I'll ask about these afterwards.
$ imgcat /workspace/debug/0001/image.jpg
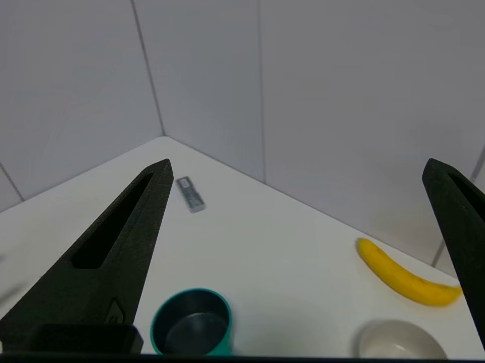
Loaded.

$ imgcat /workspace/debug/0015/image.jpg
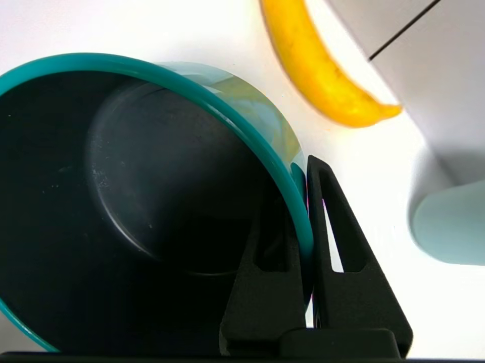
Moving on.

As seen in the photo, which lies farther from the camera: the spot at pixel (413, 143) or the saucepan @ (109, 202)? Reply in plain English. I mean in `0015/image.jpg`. The spot at pixel (413, 143) lies farther out.
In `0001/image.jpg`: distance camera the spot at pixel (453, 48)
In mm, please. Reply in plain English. It's roughly 396 mm from the lens.
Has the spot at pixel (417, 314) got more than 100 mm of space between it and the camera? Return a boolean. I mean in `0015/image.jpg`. true
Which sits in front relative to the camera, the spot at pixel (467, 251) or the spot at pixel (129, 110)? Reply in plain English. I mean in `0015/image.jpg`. Going with the spot at pixel (129, 110).
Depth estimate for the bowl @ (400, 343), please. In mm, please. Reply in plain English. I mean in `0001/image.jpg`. Approximately 461 mm.
